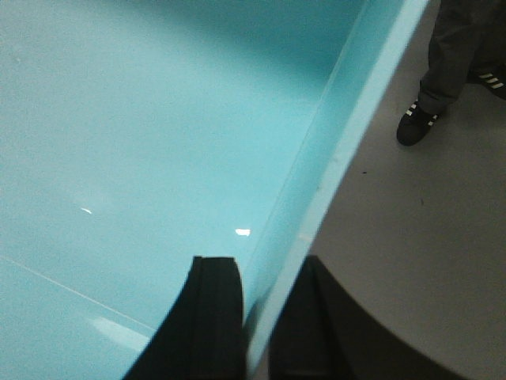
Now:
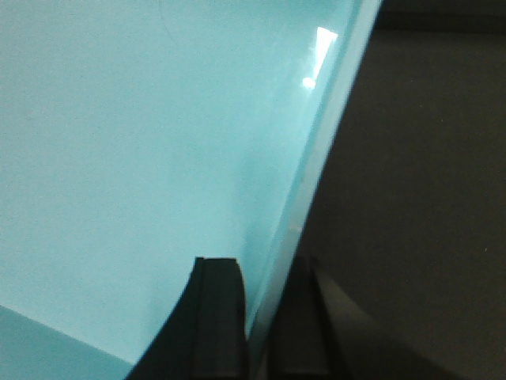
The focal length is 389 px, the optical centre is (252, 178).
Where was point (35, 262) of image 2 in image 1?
[31, 183]
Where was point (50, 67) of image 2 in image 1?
out of view
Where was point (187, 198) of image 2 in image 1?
[187, 114]
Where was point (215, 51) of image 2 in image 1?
out of view
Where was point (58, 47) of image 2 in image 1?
out of view
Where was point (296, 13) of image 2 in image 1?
out of view
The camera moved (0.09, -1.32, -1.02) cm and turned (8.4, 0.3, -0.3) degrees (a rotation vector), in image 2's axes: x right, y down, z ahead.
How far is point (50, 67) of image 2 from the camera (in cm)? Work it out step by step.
In image 1: out of view, so can't triangulate
Depth by eye ≈ 20.9 cm
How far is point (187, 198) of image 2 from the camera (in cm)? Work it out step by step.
In image 1: (187, 114)
Lens distortion: small
Without the rotation = (187, 114) rotated by (-8.4, -0.3, 0.3) degrees = (186, 171)
Parallax in y = 171 - 198 = -27 px
Pixels from centre = 171 - 178 = -7 px
Depth = (focal length × move down - pixels from centre × move ahead) / parallax = (389 × (-1.32) - (-7) × (-1.02)) / (-27) = (-513.48 - 7.14) / (-27) = -520.62 / (-27) = 19.3 cm
